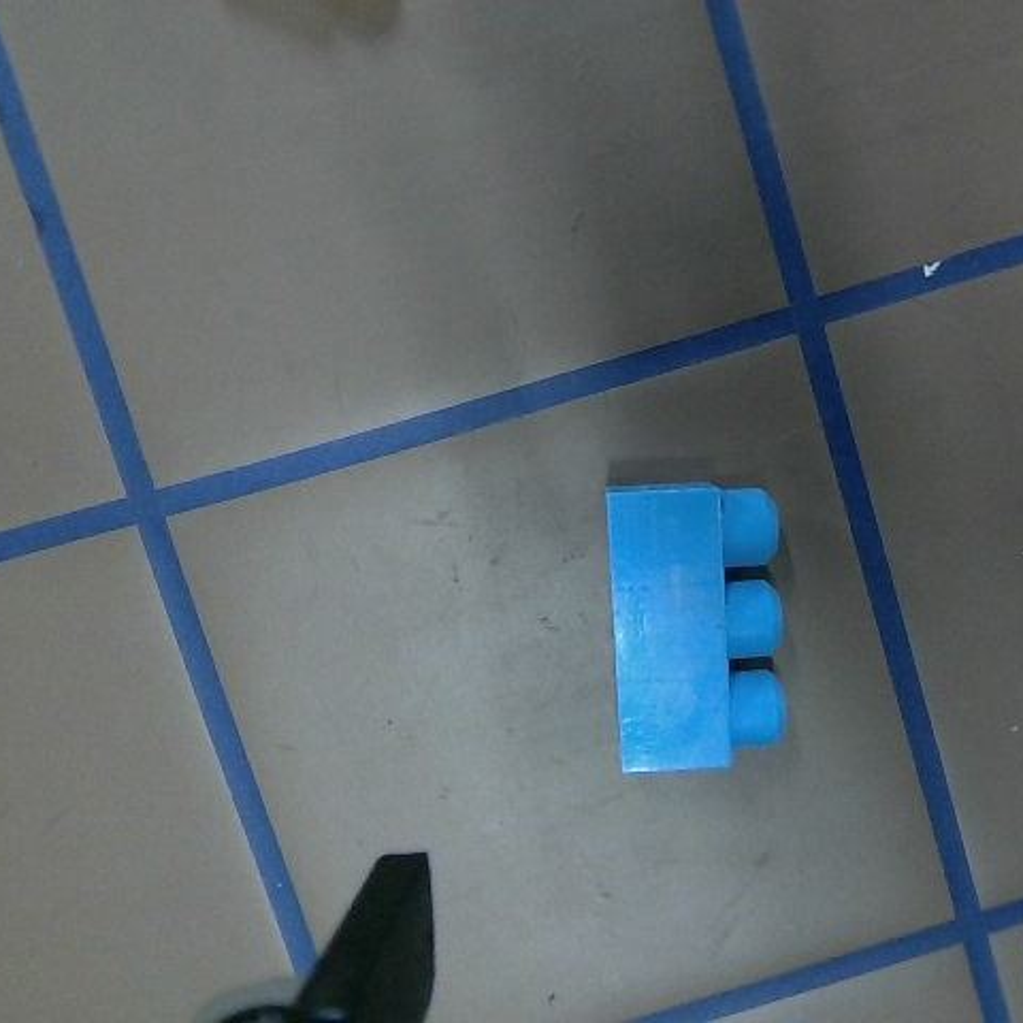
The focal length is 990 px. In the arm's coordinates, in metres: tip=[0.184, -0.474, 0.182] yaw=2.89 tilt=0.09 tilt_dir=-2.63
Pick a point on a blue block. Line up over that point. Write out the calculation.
Blue block: pixel (687, 623)
Spot straight below the gripper: (671, 663)
Gap right in the image ≈ 0.006 m
Gap up in the image ≈ 0.014 m
Image right, in the arm's axes = (cos(yaw), sin(yaw)) = (cos(2.89), sin(2.89)) = (-0.969, 0.249)
Image up, in the arm's axes = (-sin(yaw), cos(yaw)) = (-0.249, -0.969)
Move = gap right · image right + gap up · image up = 0.006 · (-0.969, 0.249) + 0.014 · (-0.249, -0.969) = (-0.009, -0.012) m
Goal = tip + move = (0.184, -0.474) + (-0.009, -0.012) = (0.175, -0.486) m
Length of the move = √((-0.009)² + (-0.012)²) = 0.015 m
Lined up before moving (within 0.02 m)? 0.015 < 0.02, so yes
